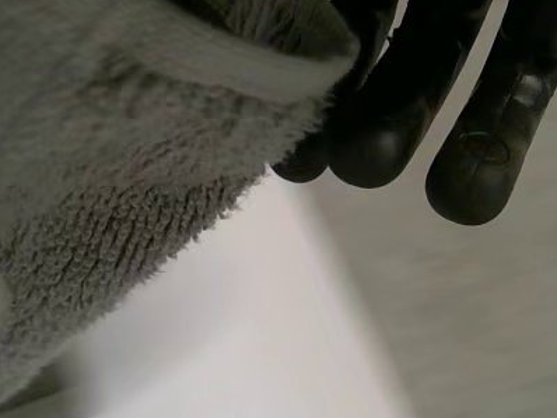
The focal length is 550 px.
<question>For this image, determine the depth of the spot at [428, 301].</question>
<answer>Approximately 23.6 inches</answer>
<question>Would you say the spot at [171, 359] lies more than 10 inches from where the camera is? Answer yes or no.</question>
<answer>Yes</answer>
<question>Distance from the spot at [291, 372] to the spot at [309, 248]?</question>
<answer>Approximately 7.0 inches</answer>
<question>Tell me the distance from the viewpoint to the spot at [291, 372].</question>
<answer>Approximately 19.3 inches</answer>
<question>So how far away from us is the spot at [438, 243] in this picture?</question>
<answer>Approximately 23.0 inches</answer>
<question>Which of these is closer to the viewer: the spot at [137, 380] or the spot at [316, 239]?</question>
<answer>The spot at [137, 380]</answer>
